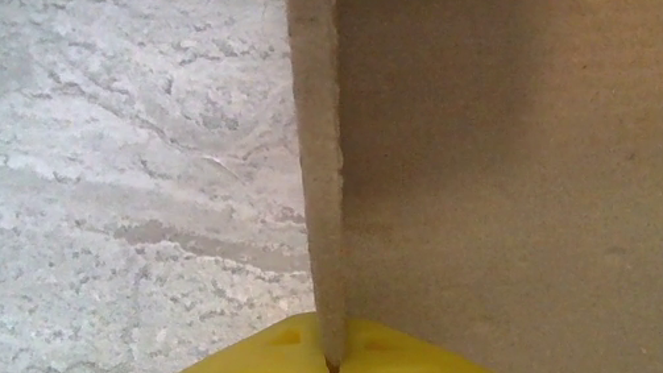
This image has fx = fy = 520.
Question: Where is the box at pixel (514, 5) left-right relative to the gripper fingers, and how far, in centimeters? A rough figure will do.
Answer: Around 4 centimeters to the right.

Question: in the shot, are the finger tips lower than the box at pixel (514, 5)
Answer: Yes.

